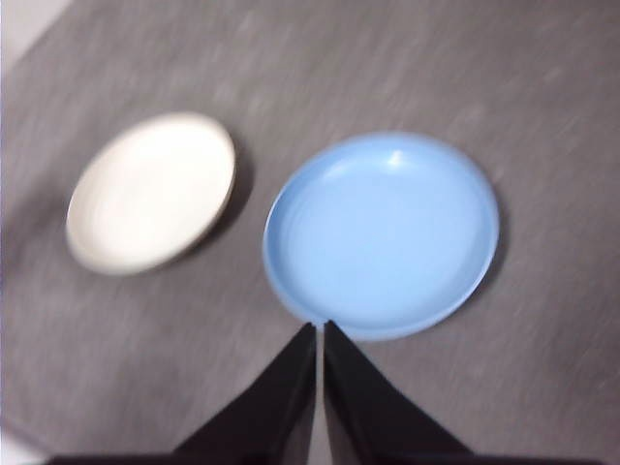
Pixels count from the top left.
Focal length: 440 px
Operator: Distance, the white plate at (150, 190) to the blue plate at (383, 233)? Use metres. Use a full sentence.
Robot: A straight line from the white plate at (150, 190) to the blue plate at (383, 233) would be 0.274 metres long.
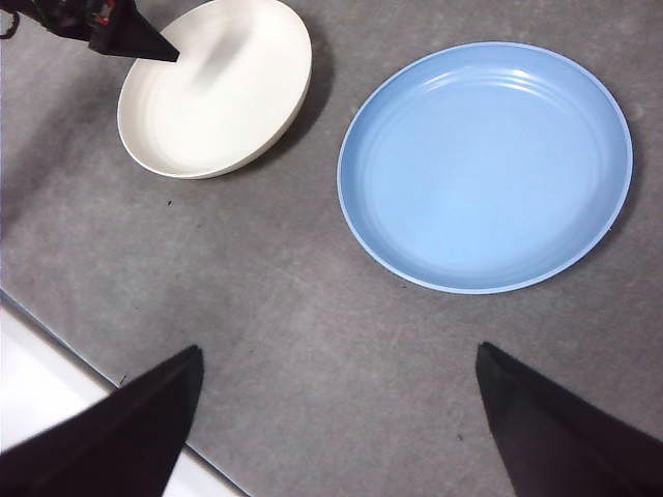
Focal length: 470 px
Operator: Distance, pixel (362, 239) to the white plate at (212, 87)? Use metres. Use a full sentence.
Robot: A straight line from pixel (362, 239) to the white plate at (212, 87) would be 0.235 metres long.
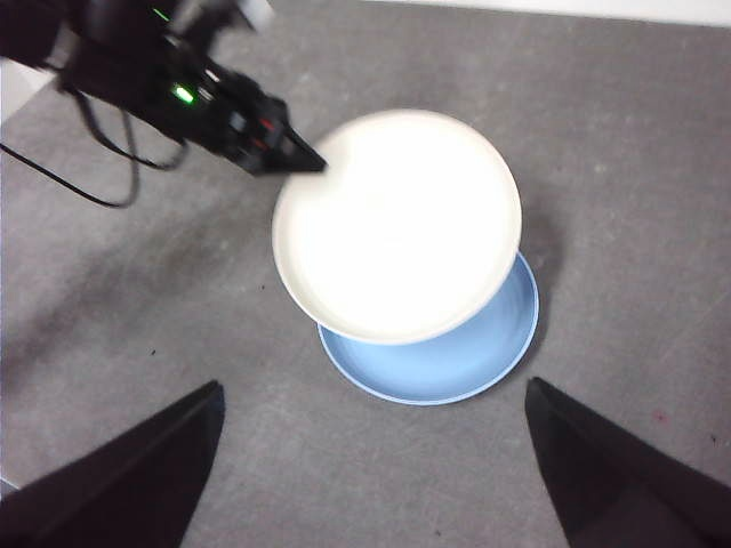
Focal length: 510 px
Operator: Distance, the blue plate at (457, 354) to the white plate at (398, 224)? Use metres. Use a full sentence.
Robot: A straight line from the blue plate at (457, 354) to the white plate at (398, 224) would be 0.129 metres long.
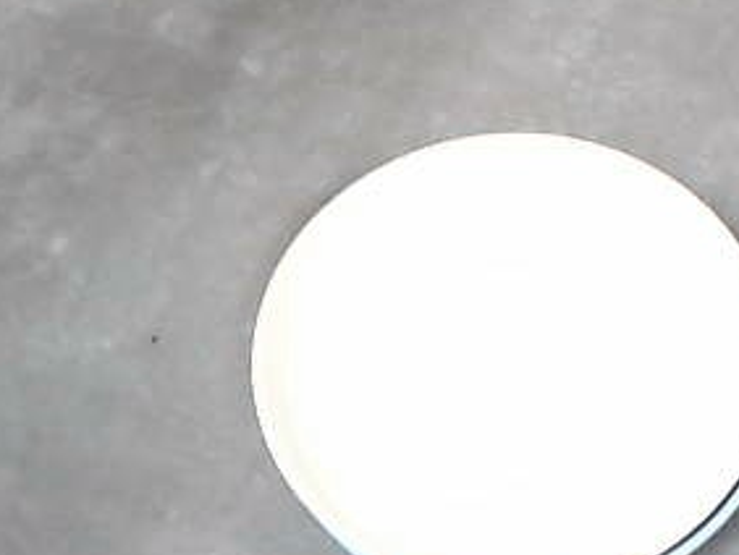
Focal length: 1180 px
Operator: Distance, the white plate at (512, 365) to pixel (496, 420)? Use metres. Use a full sentence.
Robot: A straight line from the white plate at (512, 365) to pixel (496, 420) would be 0.026 metres long.
